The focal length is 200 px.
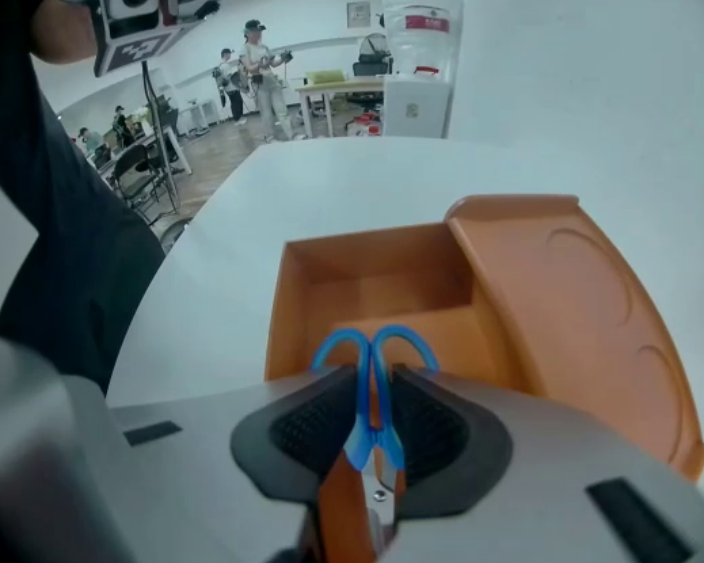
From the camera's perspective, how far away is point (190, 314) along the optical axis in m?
0.180

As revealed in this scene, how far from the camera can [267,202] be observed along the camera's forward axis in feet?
0.871

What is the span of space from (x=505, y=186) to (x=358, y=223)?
254 mm

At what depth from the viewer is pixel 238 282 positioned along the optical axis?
19.6 cm

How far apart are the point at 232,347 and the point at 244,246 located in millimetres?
117

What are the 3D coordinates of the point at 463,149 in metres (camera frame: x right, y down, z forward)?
(0.222, -0.265, 0.330)

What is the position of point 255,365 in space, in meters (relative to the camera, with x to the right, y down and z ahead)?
(-0.076, 0.066, 0.151)

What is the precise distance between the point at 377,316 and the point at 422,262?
6.3cm

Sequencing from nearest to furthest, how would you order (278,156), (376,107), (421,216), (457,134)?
(421,216) → (278,156) → (457,134) → (376,107)

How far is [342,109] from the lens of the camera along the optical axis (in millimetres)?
3189

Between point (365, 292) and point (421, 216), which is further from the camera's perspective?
point (421, 216)

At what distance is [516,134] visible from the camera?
317mm

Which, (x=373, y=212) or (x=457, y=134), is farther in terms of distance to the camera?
(x=457, y=134)

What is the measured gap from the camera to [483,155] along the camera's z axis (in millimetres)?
317

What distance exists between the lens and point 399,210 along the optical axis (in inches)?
9.19

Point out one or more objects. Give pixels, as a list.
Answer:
- blue-handled scissors (369, 381)
- orange box (290, 316)

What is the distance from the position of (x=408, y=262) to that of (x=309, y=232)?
115 millimetres

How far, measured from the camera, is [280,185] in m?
0.290
